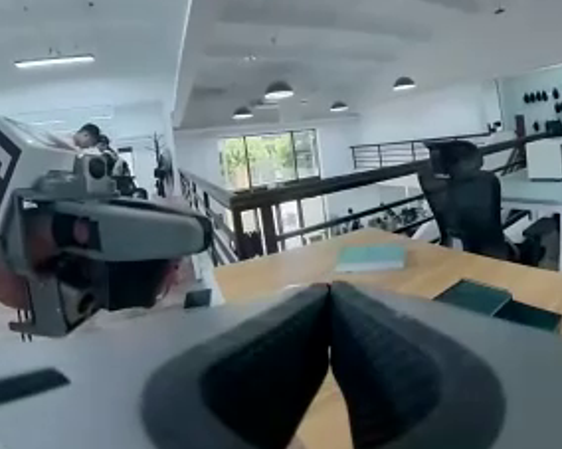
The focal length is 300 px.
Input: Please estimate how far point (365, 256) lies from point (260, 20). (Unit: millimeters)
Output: About 4548 mm, straight-line.
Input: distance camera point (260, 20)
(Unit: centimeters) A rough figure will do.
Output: 409 cm or so.
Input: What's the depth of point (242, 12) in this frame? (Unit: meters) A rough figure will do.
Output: Estimated at 4.01 m.
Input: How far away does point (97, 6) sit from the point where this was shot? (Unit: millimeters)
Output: I'd estimate 3336 mm.
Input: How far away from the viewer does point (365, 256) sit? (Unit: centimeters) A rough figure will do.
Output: Approximately 110 cm.
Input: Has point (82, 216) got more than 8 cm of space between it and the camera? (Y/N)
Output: Y
